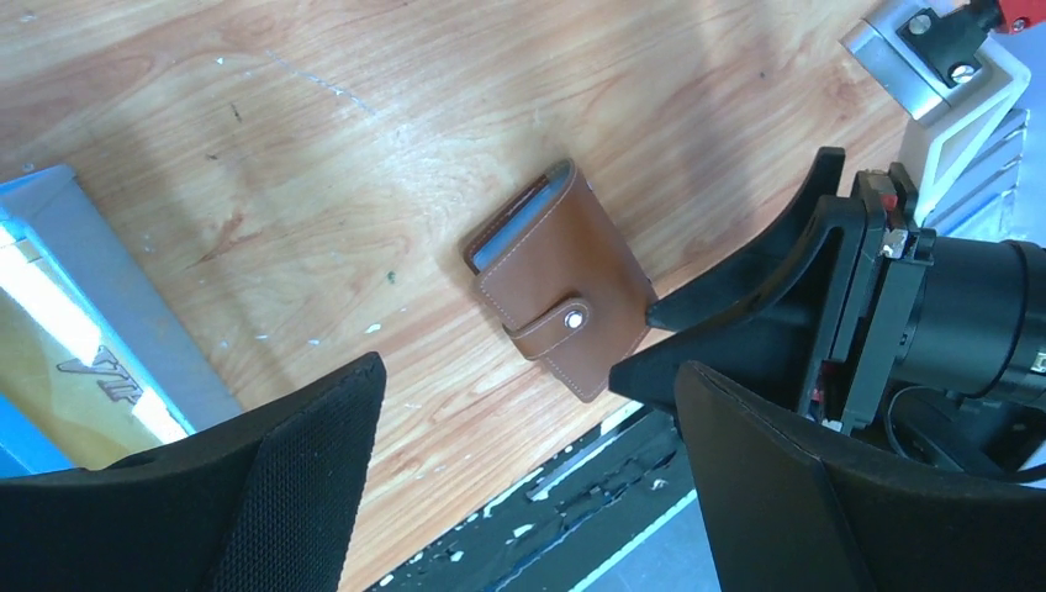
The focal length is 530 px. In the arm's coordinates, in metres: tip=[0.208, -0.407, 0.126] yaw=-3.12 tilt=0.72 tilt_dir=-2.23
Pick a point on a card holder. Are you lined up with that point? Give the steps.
Card holder: pixel (564, 286)
Going straight down, the gripper lands at: (413, 267)
Offset right in the image ≈ 0.067 m
Offset up in the image ≈ -0.010 m
Image right, in the arm's axes = (cos(yaw), sin(yaw)) = (cos(-3.12), sin(-3.12)) = (-1.000, -0.022)
Image up, in the arm's axes = (-sin(yaw), cos(yaw)) = (0.022, -1.000)
Move = offset right · image right + offset up · image up = 0.067 · (-1.000, -0.022) + (-0.010) · (0.022, -1.000) = (-0.067, 0.009) m
Target = tip + move = (0.208, -0.407) + (-0.067, 0.009) = (0.141, -0.398) m
Length of the move = √((-0.067)² + 0.009²) = 0.068 m
Lined up (within 0.02 m)? 0.068 ≥ 0.02, so no
